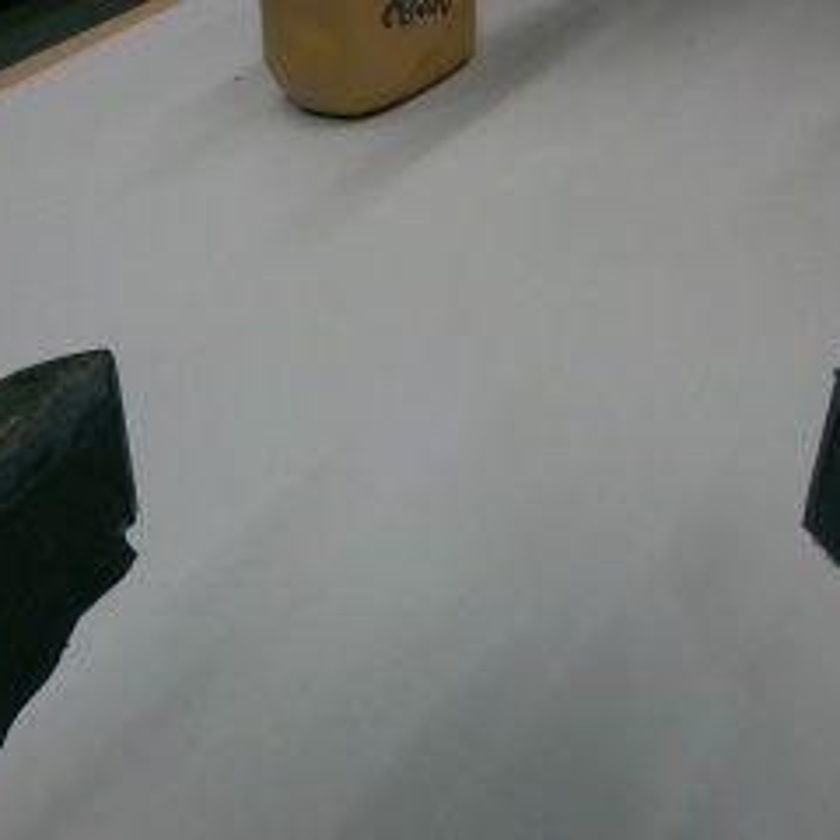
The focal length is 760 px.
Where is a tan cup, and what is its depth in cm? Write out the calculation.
Pixel: (358, 54)
Edges: (267, 57), (467, 57)
Size in pixels = 467 − 267 = 200 px
Real size ≈ 7.6 cm
Depth = focal length × real size / size in pixels = 760 × 7.6 / 200 = 28.9 cm
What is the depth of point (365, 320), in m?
0.21
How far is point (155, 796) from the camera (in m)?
0.13
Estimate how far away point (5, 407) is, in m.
0.08
